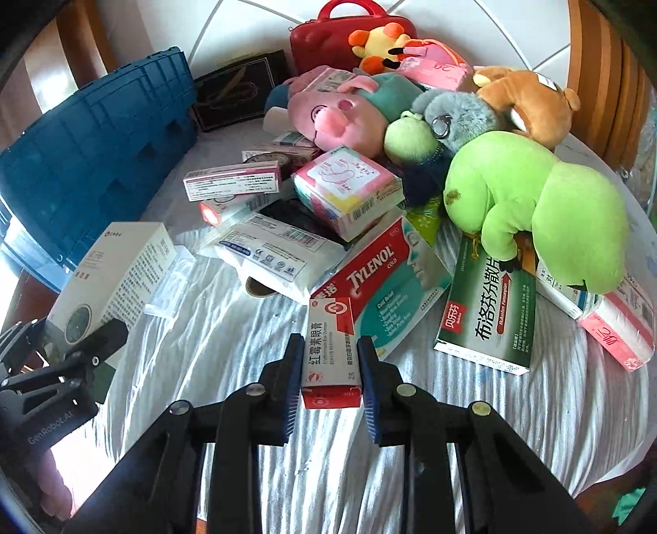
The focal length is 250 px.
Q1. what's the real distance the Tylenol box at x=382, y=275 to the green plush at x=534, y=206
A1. ~14.6 centimetres

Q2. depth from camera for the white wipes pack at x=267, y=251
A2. ~18.8 centimetres

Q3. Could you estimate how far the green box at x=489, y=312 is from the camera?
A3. ~17.4 centimetres

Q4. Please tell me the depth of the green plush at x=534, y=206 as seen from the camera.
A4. ~15.0 centimetres

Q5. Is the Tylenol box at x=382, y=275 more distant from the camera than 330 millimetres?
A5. No

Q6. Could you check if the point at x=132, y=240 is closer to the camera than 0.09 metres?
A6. No

